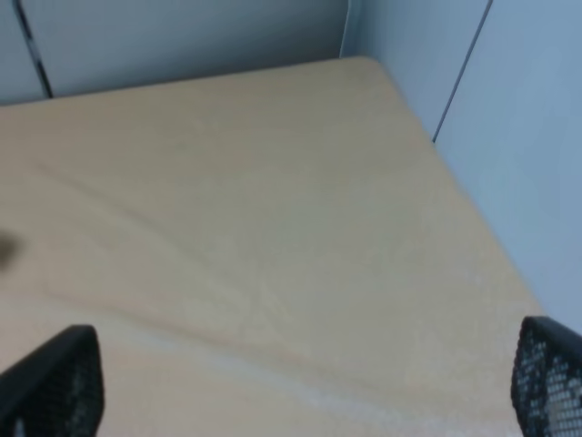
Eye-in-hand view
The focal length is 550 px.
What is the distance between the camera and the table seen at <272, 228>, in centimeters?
Approx. 54.1 centimeters
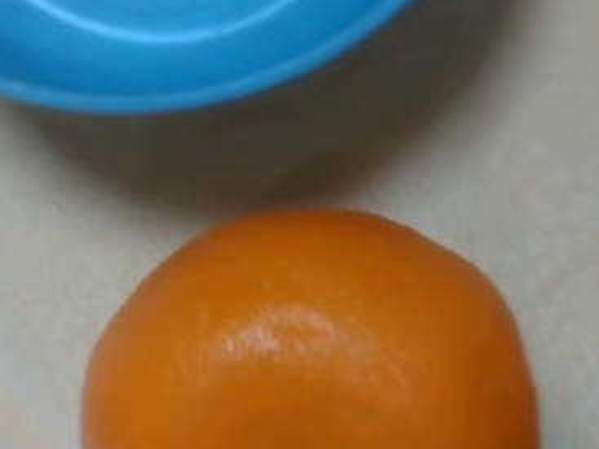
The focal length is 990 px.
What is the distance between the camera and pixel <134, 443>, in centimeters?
Approx. 15.0 centimeters
